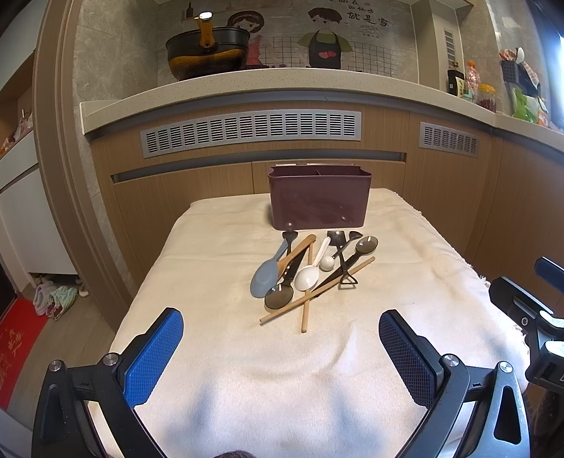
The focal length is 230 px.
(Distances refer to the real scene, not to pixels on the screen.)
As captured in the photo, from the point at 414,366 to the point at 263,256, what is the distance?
0.305 metres

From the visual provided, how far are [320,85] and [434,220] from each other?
1.909 feet

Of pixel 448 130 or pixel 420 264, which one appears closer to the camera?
pixel 420 264

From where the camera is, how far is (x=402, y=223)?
42.6 centimetres

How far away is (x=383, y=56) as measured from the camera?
870 millimetres

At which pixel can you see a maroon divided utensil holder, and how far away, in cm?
(319, 202), 40.6 cm

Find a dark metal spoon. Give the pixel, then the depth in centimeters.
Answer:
[279,296], 27.5 centimeters

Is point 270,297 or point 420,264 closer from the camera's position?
point 270,297

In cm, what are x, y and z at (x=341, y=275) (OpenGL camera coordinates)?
(8.3, -6.4, -31.2)

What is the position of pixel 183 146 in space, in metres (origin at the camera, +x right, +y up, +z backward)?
(-0.257, 0.221, -0.543)

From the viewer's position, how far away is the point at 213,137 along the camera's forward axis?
1.771ft

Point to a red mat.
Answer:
(5,359)

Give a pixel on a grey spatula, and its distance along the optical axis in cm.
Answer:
[266,276], 30.1 cm

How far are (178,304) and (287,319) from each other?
0.476 feet

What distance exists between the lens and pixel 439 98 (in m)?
0.470

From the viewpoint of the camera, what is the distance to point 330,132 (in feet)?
1.808

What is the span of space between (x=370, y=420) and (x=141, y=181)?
721mm

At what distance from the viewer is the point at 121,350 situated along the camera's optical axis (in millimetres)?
202

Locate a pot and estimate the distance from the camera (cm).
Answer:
[208, 56], 55.8 cm

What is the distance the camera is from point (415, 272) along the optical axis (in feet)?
0.998

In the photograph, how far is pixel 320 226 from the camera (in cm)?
43.0

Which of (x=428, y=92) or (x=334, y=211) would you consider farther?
(x=428, y=92)

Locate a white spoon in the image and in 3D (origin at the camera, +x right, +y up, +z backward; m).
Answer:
(308, 278), at (0.034, -0.065, -0.298)
